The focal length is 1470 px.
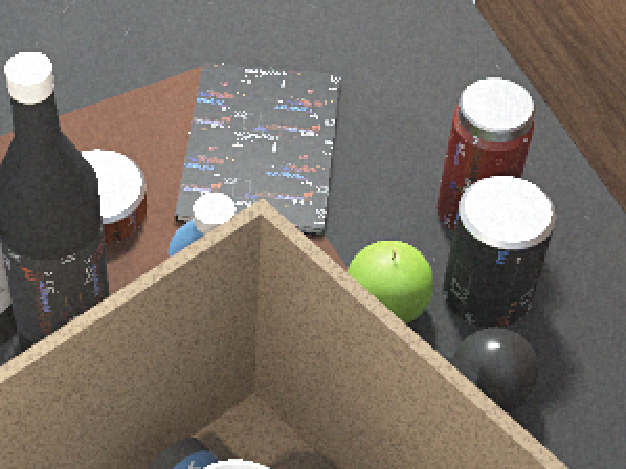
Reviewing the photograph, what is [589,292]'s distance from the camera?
1238 millimetres

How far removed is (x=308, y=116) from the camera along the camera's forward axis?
133.5 cm

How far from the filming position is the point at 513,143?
3.870 feet

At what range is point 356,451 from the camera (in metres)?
1.06

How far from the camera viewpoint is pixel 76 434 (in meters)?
0.99

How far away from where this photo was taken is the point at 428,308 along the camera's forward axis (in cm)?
121.8

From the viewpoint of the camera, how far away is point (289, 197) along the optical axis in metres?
1.27

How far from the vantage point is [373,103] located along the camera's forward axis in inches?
53.75

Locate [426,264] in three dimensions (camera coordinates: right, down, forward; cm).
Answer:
(8.9, 2.4, 117.5)

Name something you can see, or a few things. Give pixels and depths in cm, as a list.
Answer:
- bottle (47, 210): 100.3 cm
- can (497, 252): 113.0 cm
